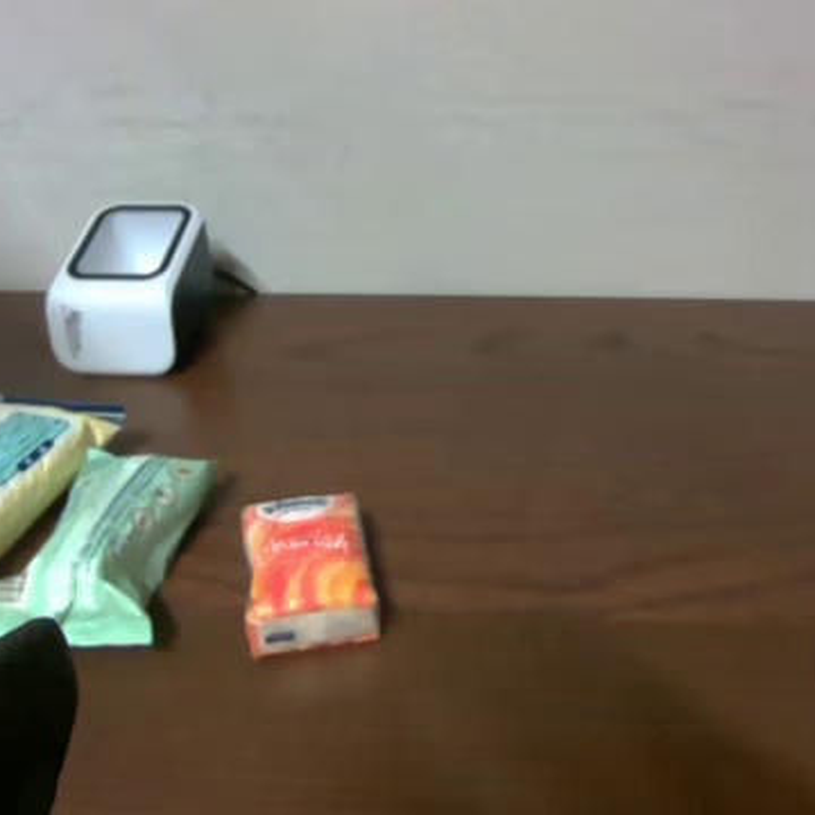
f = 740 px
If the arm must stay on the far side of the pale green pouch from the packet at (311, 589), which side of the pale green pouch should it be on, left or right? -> Left
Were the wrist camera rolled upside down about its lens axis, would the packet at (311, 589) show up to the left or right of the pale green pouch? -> Left
